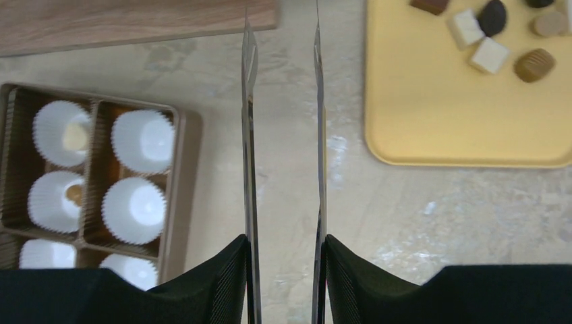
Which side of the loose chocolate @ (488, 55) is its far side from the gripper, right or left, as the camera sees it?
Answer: right
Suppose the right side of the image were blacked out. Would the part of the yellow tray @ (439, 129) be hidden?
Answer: yes
